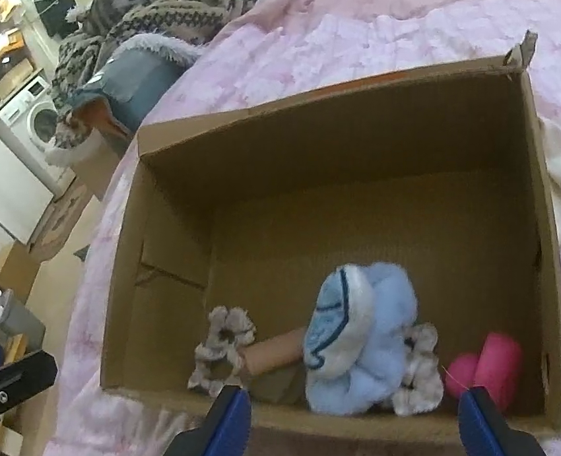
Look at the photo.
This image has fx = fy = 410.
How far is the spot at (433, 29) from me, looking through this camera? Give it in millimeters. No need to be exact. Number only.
626
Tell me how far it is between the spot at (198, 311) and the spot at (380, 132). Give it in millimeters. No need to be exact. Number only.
214
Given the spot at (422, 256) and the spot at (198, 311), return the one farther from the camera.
spot at (198, 311)
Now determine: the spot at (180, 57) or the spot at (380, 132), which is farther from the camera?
spot at (180, 57)
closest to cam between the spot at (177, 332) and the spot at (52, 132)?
spot at (177, 332)
